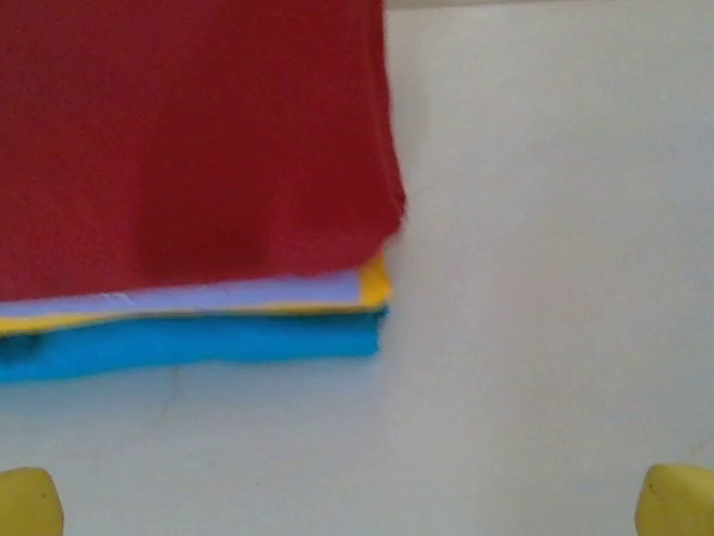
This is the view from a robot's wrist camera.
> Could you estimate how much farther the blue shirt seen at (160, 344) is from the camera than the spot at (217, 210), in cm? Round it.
5
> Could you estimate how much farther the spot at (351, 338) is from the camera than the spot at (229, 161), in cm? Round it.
4
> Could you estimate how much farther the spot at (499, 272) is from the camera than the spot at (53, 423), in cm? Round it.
4
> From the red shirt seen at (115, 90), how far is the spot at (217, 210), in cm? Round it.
6
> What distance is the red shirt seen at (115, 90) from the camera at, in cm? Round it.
18
